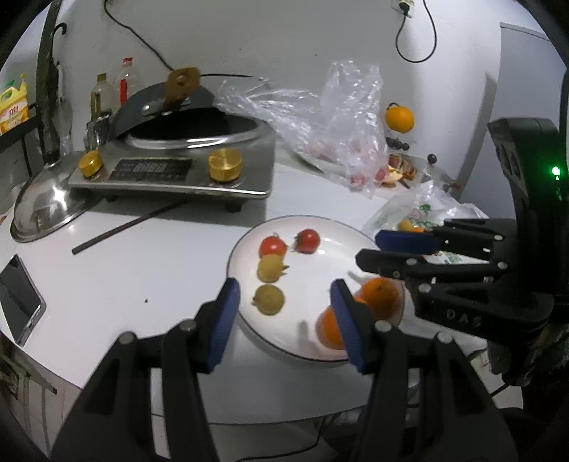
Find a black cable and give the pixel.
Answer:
(435, 34)

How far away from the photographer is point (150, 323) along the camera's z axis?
158 mm

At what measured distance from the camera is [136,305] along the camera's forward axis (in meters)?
0.168

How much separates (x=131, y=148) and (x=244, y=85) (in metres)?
0.282

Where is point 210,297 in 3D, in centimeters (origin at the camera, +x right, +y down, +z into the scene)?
(-7.0, 6.7, 19.5)

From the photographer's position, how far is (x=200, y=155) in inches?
10.52

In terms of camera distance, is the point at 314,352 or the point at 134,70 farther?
the point at 134,70

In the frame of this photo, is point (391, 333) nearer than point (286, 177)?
Yes

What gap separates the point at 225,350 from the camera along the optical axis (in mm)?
156

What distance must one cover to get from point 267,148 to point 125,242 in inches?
9.64

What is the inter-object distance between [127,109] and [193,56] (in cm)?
31.8

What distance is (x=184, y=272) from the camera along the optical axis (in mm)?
213

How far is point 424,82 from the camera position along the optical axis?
543 mm

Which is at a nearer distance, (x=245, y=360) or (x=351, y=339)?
(x=351, y=339)

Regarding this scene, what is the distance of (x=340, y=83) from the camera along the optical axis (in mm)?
339

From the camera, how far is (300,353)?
0.140 m

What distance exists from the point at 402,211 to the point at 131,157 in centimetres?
42.4

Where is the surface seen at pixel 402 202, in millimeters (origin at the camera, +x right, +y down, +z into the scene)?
(190, -43, 309)
